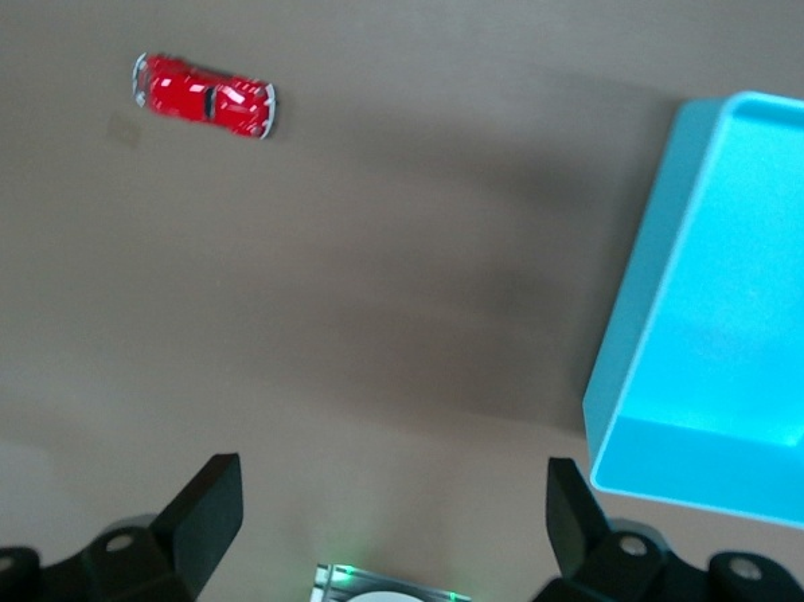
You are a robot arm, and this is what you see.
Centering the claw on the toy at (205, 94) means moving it 16.6 centimetres left and 17.7 centimetres up.
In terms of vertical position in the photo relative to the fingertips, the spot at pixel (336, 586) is further down.
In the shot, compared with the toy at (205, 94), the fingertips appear lower.
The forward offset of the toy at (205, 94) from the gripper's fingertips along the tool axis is 26.5 centimetres.
